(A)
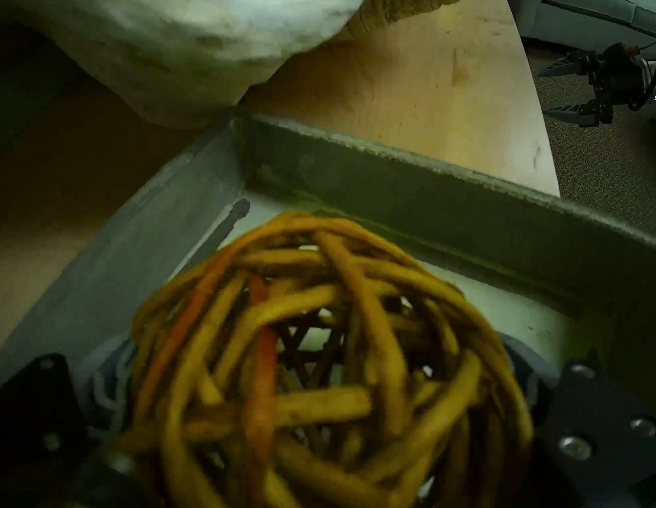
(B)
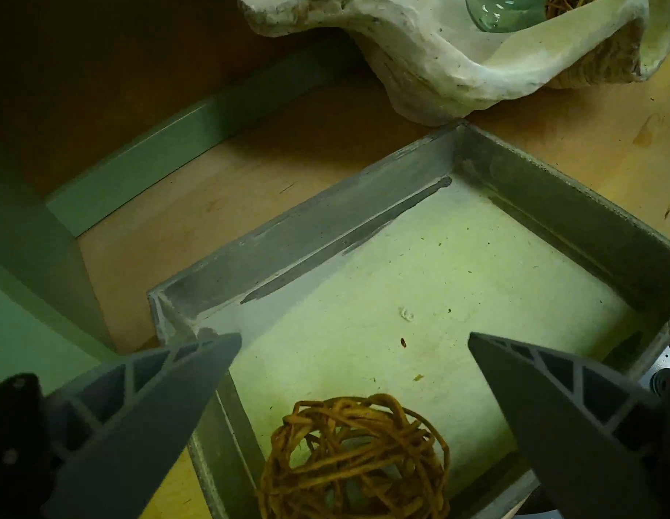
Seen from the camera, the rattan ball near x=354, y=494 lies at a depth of 12 cm.
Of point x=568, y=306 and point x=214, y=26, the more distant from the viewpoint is point x=214, y=26.
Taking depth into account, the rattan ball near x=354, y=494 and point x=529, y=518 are 78 cm apart.
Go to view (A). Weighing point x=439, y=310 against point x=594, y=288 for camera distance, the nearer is point x=439, y=310.
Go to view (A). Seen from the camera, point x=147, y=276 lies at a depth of 14 cm.
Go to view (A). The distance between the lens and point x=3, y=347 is 9 cm.
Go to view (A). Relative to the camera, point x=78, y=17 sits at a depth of 7 cm.
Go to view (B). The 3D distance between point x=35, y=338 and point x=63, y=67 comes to 31 cm.
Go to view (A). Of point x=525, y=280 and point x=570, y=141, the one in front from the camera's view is point x=525, y=280.
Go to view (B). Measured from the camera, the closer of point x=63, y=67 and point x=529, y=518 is point x=63, y=67.
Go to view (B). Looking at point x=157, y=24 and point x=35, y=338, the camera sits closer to point x=35, y=338.
